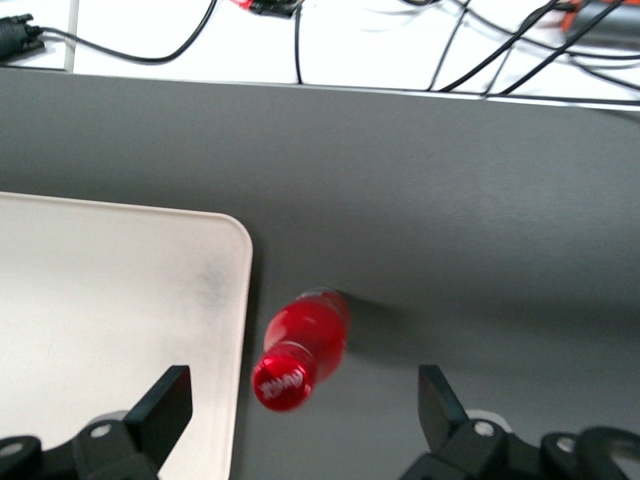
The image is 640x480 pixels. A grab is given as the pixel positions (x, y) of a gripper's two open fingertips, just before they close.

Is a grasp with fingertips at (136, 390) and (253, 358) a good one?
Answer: No

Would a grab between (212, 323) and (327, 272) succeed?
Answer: No

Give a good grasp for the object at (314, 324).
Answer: [[241, 351], [346, 364]]

